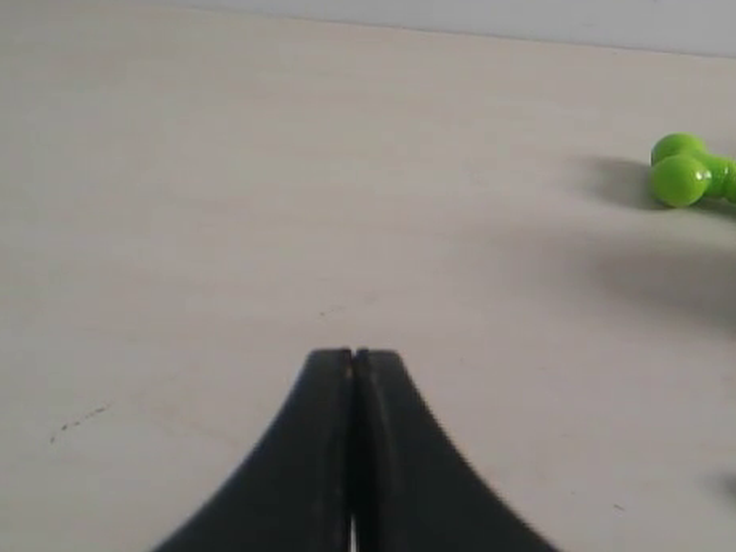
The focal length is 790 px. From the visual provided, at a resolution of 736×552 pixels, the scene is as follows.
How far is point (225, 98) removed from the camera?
0.522 metres

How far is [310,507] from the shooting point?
0.077m

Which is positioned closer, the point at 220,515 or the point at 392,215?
the point at 220,515

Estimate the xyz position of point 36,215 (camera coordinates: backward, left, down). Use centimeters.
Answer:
(-41.0, 17.3, -3.2)

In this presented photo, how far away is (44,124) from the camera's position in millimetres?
478

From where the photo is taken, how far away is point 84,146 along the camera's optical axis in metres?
0.463

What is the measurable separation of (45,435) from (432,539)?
0.274 meters

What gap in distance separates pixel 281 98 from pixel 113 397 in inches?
10.51

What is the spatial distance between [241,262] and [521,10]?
36.5cm

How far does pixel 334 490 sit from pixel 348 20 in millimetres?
602

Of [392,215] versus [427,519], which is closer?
[427,519]

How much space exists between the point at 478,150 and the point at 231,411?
9.97 inches

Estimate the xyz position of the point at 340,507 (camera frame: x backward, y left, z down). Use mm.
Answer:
(-83, 3, 23)

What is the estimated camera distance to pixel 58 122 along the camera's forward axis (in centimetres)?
48.1

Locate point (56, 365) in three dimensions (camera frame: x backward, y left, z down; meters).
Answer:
(-0.338, 0.131, 0.037)

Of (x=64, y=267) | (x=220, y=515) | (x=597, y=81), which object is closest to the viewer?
(x=220, y=515)

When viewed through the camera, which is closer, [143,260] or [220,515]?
[220,515]

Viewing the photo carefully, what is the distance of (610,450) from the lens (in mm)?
331

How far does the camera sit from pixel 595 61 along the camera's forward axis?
2.030 feet

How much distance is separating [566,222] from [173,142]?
23.9 centimetres

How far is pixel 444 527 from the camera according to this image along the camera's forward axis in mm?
75

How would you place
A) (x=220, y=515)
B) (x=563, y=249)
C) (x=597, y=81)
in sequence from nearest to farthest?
(x=220, y=515)
(x=563, y=249)
(x=597, y=81)

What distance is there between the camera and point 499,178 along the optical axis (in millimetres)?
477
